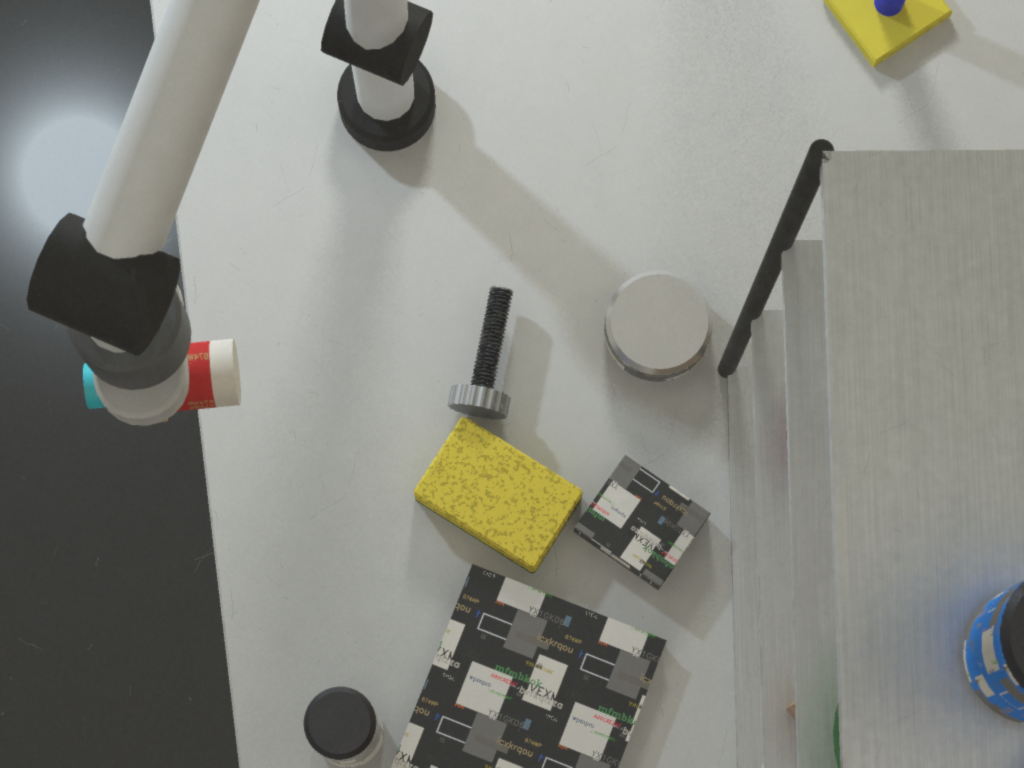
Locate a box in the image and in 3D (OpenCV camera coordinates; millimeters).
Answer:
(641,522), at (101, 108, 1945)

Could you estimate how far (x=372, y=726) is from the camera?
1.808 m

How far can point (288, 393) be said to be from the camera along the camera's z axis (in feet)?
6.535

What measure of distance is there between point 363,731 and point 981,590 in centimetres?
59.3

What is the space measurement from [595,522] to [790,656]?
25.3 centimetres

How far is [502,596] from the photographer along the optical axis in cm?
194.5

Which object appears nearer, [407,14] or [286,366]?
[407,14]

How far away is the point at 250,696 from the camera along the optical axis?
6.377 feet

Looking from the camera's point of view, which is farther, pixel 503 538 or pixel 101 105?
pixel 101 105

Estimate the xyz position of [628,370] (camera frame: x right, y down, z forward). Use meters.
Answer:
(0.093, -0.011, 1.984)

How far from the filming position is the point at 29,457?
277.8 centimetres

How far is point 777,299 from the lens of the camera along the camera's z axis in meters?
2.009

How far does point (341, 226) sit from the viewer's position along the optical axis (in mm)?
2020

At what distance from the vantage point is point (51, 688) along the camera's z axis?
8.948 feet

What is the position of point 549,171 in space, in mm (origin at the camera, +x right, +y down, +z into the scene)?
(31, -173, 2030)

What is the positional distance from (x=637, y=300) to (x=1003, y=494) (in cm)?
64.0

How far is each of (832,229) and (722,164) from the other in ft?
2.100

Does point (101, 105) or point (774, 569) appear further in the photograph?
point (101, 105)
